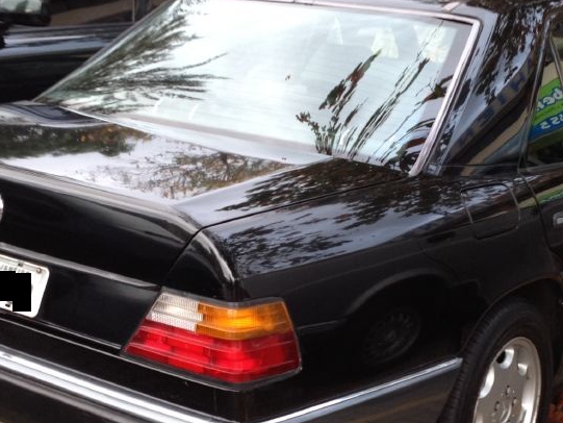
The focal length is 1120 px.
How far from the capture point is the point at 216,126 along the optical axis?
3.72m

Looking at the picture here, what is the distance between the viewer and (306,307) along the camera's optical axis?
2.89m

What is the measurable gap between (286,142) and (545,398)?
4.27 ft

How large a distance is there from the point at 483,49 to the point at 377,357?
119 centimetres

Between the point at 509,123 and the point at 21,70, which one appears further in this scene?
the point at 21,70

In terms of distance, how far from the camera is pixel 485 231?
3445mm

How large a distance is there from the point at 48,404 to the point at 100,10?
3600mm

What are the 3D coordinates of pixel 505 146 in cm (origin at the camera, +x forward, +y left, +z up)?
(367, -73, 21)

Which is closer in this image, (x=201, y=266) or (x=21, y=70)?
(x=201, y=266)

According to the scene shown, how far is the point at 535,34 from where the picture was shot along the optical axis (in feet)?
12.9

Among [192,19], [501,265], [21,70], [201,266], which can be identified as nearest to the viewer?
[201,266]

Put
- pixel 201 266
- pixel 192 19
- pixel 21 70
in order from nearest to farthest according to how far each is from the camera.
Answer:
pixel 201 266, pixel 192 19, pixel 21 70

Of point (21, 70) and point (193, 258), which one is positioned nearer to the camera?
point (193, 258)

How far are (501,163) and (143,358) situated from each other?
141 cm

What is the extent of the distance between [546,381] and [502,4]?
132 centimetres

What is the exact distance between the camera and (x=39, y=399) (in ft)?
10.0

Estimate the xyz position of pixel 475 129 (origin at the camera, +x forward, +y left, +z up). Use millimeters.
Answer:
(3581, -614, 258)

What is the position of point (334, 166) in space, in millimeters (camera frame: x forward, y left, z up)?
(3405, -160, 136)

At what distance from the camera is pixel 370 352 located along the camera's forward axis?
10.0 ft

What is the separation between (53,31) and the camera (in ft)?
19.7

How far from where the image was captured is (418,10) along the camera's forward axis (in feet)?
12.8

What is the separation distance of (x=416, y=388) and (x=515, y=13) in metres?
1.44

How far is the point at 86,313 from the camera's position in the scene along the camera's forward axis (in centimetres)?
299
